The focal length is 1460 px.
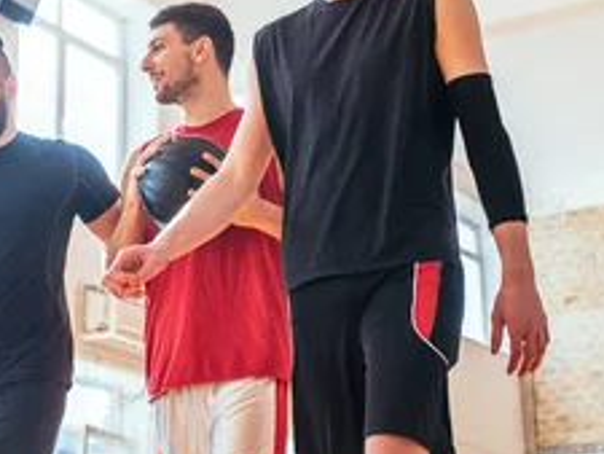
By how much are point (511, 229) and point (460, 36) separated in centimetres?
39

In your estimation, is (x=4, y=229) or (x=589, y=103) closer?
(x=4, y=229)

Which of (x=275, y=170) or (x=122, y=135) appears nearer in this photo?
(x=275, y=170)

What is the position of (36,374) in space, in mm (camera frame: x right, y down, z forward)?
(-650, 362, 3562)

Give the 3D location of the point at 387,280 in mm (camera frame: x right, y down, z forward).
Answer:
(142, 89, 2479)

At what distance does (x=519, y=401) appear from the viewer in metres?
15.0

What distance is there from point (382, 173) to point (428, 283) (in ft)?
0.77

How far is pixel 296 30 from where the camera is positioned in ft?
9.28

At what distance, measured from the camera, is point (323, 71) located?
2.73 metres

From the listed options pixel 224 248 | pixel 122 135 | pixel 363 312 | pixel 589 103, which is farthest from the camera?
pixel 589 103

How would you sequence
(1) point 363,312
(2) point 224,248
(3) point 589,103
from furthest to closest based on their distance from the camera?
(3) point 589,103 → (2) point 224,248 → (1) point 363,312

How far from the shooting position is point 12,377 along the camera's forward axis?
3544 millimetres

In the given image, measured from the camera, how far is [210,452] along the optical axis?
3.18 meters

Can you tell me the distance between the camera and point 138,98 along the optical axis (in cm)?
1035

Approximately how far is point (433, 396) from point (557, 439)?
41.8ft

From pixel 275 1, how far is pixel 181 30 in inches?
286

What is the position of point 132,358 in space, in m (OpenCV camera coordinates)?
(-1.10, 0.85, 9.47)

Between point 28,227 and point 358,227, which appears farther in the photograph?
point 28,227

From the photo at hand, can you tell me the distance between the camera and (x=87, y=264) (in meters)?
9.32

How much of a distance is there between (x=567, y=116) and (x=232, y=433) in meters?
10.8

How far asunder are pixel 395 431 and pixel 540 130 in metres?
11.8

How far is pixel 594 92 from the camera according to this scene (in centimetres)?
1299

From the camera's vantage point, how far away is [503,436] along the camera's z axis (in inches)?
567
